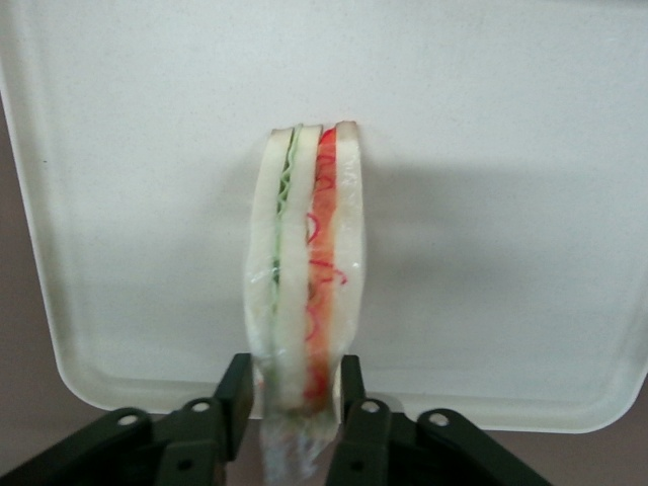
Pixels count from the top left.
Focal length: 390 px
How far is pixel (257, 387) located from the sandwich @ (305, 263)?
about 5.7 cm
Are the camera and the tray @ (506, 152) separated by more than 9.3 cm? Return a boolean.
true
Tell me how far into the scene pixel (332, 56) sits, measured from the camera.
about 19.3 cm
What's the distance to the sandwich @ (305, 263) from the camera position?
about 15.7 cm
